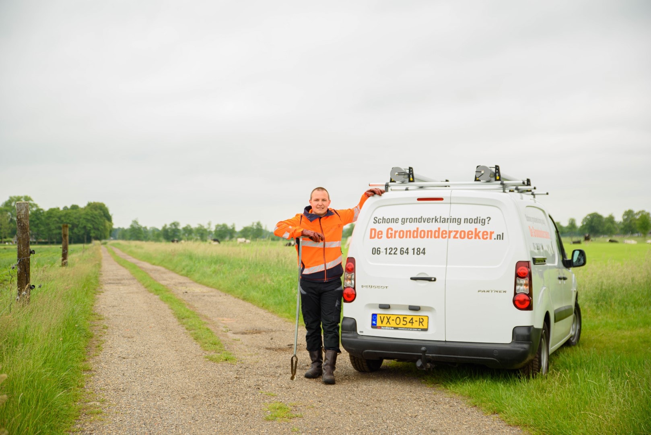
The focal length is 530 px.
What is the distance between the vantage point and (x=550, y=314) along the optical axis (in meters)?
6.23

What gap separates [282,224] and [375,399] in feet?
7.21

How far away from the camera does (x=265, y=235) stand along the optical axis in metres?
23.0

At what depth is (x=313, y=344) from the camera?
642cm

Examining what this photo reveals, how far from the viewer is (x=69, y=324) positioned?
8102mm

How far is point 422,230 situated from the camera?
5.89 metres

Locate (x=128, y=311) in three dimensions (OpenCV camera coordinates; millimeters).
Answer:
(-4251, 2023, 11539)

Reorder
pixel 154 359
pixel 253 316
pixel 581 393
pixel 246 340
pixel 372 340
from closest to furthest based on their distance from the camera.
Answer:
pixel 581 393 < pixel 372 340 < pixel 154 359 < pixel 246 340 < pixel 253 316

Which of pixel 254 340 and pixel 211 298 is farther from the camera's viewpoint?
pixel 211 298

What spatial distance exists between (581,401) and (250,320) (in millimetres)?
7150

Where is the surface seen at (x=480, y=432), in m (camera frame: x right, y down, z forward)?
(1.27, 1.77, 4.39)

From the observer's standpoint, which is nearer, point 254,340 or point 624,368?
point 624,368

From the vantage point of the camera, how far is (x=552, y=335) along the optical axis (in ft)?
21.0

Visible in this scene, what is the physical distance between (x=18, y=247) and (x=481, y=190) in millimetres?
7138

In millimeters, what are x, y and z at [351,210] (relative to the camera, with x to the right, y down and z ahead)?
(318, -91, 6543)

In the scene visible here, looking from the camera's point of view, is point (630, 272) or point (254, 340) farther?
point (630, 272)

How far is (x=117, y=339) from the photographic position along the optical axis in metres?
8.38

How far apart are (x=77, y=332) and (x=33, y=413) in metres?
4.16

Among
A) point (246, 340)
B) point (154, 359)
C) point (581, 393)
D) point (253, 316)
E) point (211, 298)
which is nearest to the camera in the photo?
point (581, 393)

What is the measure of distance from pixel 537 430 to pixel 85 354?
18.5ft

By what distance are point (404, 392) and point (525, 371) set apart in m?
1.35

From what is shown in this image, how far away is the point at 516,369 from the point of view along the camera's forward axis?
5.86m

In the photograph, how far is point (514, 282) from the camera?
546 centimetres
